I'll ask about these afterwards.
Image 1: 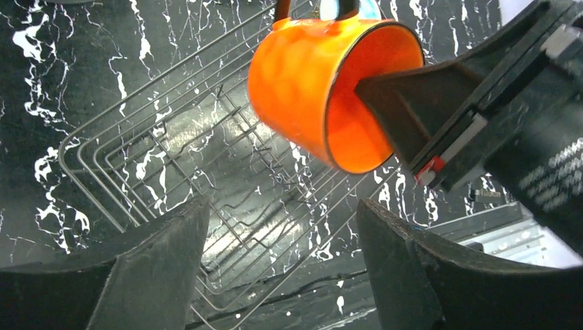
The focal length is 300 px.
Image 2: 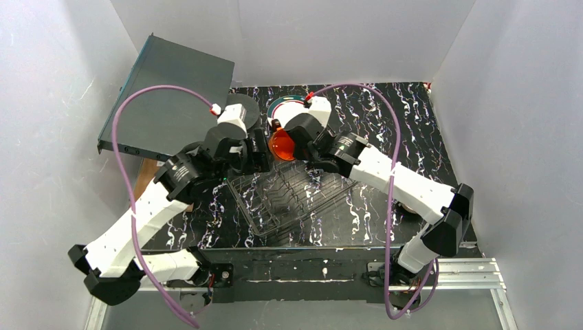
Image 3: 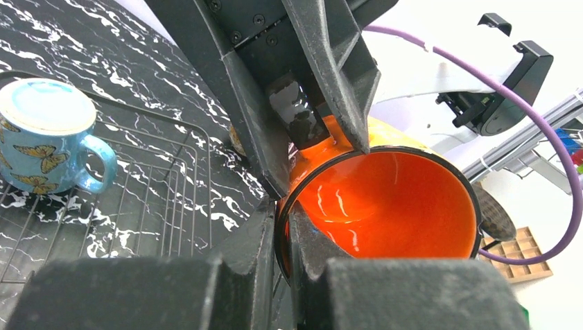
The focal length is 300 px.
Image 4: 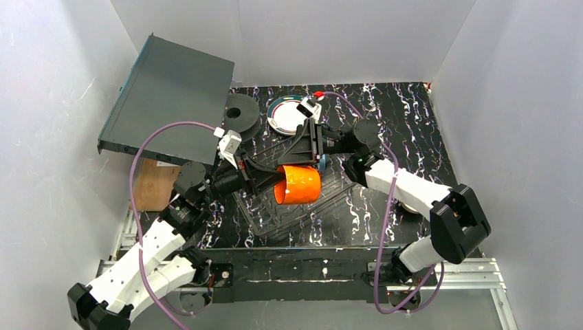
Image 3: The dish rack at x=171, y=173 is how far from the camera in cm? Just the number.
51.3

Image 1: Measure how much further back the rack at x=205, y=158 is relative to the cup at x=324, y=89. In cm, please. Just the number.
26.9

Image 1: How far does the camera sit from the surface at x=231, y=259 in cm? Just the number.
42.4

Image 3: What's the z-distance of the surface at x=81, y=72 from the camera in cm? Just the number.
54.4

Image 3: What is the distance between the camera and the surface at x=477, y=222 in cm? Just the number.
12.6

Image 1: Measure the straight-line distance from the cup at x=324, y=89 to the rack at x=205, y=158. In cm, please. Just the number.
30.2

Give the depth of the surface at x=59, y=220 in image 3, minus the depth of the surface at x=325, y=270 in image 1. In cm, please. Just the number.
-11.2

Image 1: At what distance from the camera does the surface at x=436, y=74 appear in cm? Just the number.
16.8

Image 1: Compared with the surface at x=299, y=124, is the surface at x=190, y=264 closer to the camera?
yes

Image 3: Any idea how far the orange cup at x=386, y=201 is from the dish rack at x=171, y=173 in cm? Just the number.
42.9

